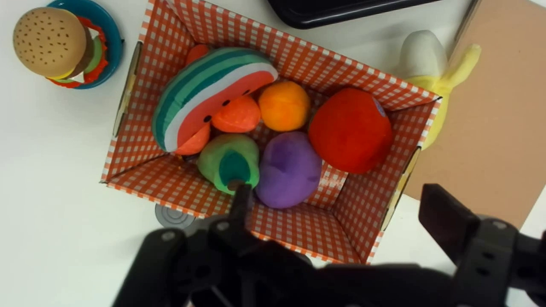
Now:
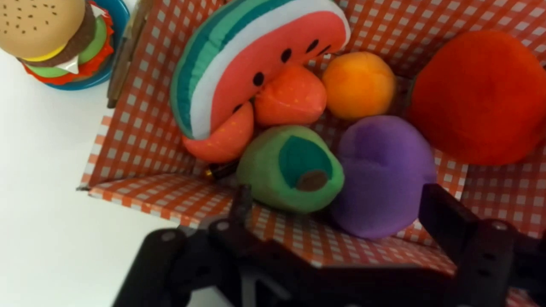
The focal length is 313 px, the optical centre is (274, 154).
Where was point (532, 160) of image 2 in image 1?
[376, 171]
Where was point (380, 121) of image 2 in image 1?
[288, 140]
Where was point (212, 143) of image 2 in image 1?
[180, 149]
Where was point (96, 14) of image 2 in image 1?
[93, 36]
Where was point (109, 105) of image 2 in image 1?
[114, 134]
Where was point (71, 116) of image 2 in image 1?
[80, 106]
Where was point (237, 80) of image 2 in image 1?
[193, 122]
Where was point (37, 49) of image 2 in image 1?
[56, 72]
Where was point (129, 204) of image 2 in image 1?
[130, 192]
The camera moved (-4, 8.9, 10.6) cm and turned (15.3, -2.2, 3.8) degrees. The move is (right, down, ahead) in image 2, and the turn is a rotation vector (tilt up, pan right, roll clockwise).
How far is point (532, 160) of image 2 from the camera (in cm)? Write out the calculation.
In image 1: (376, 171)
Lens distortion: small
Corrected for the turn = (376, 171) rotated by (-15.3, 2.2, -3.8) degrees = (399, 251)
Parallax in x = 399 - 532 = -133 px
Pixels from centre = 399 - 274 = 125 px
Depth = (focal length * move right - pixels from centre * move ahead) / parallax = (313 * (-4) - 125 * 10.6) / (-133) = (-1252 - 1325) / (-133) = -2577 / (-133) = 19.4 cm
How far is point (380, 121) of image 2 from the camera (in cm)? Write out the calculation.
In image 1: (288, 140)
Lens distortion: small
Corrected for the turn = (288, 140) rotated by (-15.3, 2.2, -3.8) degrees = (302, 223)
Parallax in y = 223 - 121 = 102 px
Pixels from centre = 223 - 154 = 69 px
Depth = (focal length * move down - pixels from centre * move ahead) / parallax = (313 * 8.9 - 69 * 10.6) / 102 = (2785.7 - 731.4) / 102 = 2054.3 / 102 = 20.1 cm
